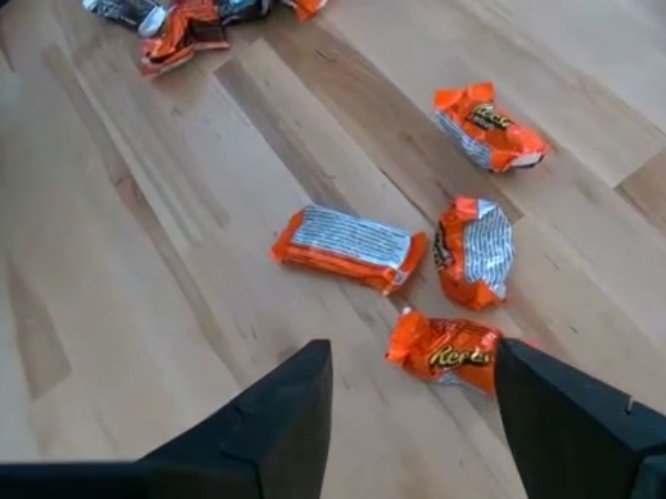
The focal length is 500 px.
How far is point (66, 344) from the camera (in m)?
0.311
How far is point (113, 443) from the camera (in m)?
0.283
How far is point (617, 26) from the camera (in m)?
0.299
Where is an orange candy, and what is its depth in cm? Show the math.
Pixel: (503, 145)
Opposite edges: (463, 148), (502, 113)
Size in pixels = √((502 - 463)² + (148 - 113)²) = 52 px
Actual size ≈ 2.7 cm
Distance from the camera = focal length × actual size / size in pixels = 500 × 2.7 / 52 = 26.0 cm
